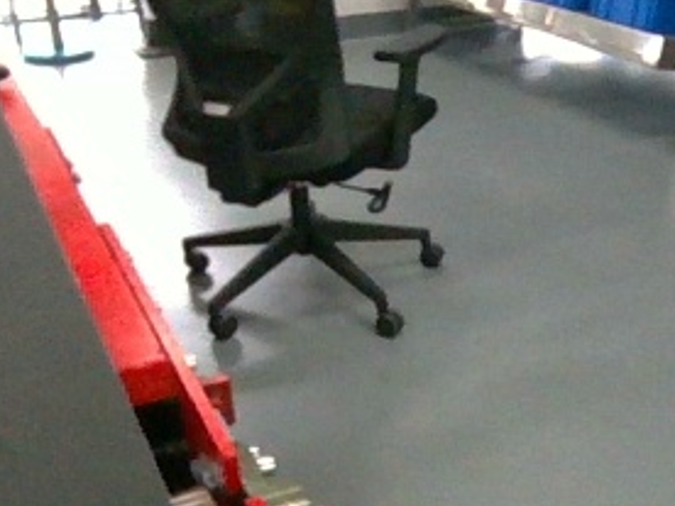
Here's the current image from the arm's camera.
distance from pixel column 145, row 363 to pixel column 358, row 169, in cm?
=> I get 156.4 centimetres.
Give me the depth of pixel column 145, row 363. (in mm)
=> Its depth is about 587 millimetres.
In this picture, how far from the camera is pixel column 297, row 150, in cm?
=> Maybe 205.0 centimetres.
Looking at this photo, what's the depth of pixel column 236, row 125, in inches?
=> The camera is 79.0 inches from pixel column 236, row 125.
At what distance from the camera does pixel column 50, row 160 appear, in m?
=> 0.931 metres.
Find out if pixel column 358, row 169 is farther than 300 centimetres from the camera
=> no
